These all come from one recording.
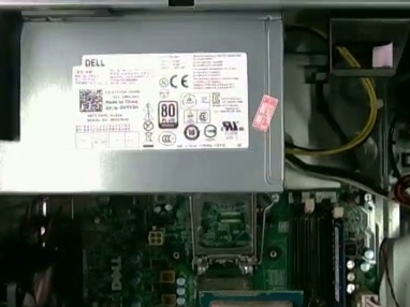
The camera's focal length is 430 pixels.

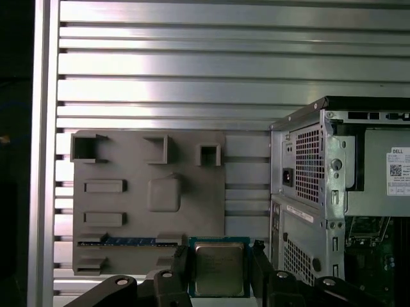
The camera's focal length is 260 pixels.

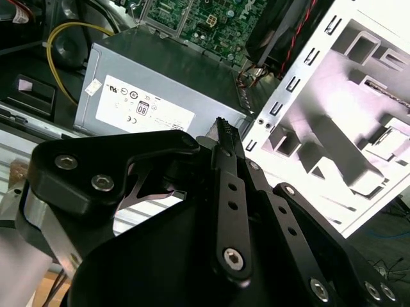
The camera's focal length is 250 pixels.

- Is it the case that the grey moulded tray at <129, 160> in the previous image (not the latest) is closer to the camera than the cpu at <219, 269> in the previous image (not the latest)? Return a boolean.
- false
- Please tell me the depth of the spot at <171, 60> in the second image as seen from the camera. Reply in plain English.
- 38.1 cm, roughly.
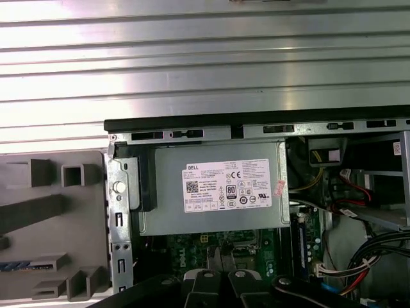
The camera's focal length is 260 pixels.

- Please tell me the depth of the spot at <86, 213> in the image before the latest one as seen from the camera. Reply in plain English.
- Approximately 7.1 cm.
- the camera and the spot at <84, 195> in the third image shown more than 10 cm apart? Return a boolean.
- false
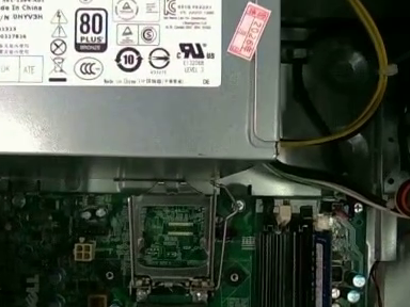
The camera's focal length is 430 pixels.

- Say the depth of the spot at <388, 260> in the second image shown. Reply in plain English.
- The depth is 36.0 cm.
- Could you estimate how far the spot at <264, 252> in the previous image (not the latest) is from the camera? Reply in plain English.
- Approximately 36.3 cm.
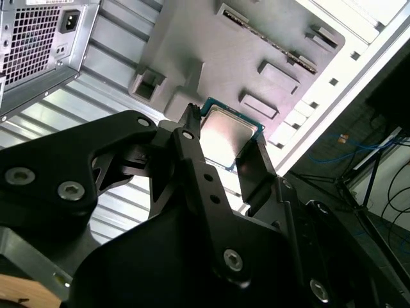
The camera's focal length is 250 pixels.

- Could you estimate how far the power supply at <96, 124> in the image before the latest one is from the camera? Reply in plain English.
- Close to 11.3 cm.
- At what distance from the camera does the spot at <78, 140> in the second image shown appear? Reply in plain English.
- Depth: 33.8 cm.
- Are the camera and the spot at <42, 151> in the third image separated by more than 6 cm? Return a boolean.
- true
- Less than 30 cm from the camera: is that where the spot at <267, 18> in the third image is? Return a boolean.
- true
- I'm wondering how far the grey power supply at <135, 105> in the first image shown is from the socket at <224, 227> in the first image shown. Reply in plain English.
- About 16.5 cm apart.
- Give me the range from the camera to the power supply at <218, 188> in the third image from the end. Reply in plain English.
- About 22.4 cm.
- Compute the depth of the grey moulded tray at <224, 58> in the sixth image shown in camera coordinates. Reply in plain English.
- The depth is 33.1 cm.
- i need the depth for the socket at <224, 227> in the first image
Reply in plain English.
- Depth: 32.8 cm.
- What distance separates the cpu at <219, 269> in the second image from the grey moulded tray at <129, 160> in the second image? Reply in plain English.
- Roughly 25.4 cm.
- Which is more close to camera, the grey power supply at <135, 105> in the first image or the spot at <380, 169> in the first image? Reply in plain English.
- The grey power supply at <135, 105> in the first image, it seems.
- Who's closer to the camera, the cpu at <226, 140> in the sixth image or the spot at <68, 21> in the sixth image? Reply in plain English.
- Pretty sure it's the cpu at <226, 140> in the sixth image.
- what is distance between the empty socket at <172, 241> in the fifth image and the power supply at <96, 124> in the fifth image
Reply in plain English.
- Looks like 15.0 cm.
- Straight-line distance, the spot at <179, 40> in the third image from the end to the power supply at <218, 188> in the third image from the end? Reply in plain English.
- About 26.9 cm.
